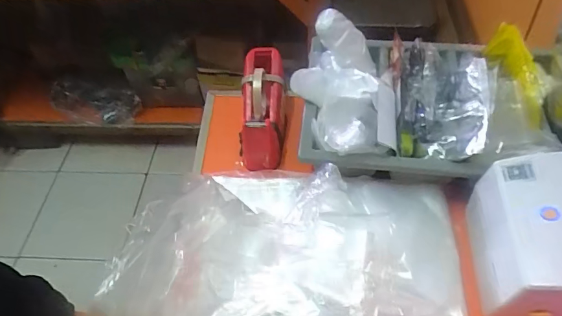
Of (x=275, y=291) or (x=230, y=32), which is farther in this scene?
(x=230, y=32)

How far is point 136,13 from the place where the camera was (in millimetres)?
1297

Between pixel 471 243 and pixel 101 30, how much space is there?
131.6 centimetres

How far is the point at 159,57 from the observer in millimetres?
1375

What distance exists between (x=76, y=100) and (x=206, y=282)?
1281 millimetres

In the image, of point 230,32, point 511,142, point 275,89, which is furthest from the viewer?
point 230,32

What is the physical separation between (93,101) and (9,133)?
364 mm

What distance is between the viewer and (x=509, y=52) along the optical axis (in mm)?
666

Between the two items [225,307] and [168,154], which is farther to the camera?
[168,154]

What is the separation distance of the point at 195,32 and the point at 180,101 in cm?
31.6

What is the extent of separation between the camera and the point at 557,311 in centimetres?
45.2

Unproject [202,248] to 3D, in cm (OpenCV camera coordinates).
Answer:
(-10.5, 12.2, 53.9)

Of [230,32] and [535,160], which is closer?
[535,160]

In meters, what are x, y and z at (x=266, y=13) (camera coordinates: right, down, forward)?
(-0.043, -0.430, 1.195)

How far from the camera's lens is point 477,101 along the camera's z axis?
0.577 meters

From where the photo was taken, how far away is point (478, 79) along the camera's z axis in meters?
0.587

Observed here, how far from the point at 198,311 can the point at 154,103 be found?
119.7 centimetres

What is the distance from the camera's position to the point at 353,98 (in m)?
0.602

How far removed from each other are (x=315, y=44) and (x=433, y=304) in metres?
0.458

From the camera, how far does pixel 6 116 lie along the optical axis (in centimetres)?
155.6

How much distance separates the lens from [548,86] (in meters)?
0.568

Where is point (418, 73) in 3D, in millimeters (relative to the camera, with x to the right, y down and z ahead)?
(218, -134, 636)

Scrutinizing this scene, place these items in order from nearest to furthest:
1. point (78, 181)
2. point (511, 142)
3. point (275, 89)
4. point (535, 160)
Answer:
point (535, 160) < point (511, 142) < point (275, 89) < point (78, 181)
